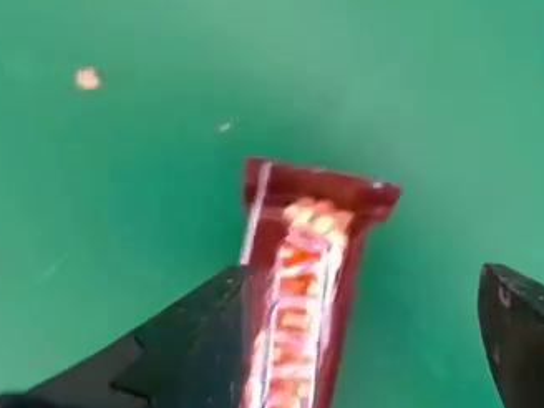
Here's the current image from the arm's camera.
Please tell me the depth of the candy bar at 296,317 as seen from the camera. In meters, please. Around 0.145 meters.
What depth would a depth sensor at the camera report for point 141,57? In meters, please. Around 0.159 meters.
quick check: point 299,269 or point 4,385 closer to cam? Point 299,269.
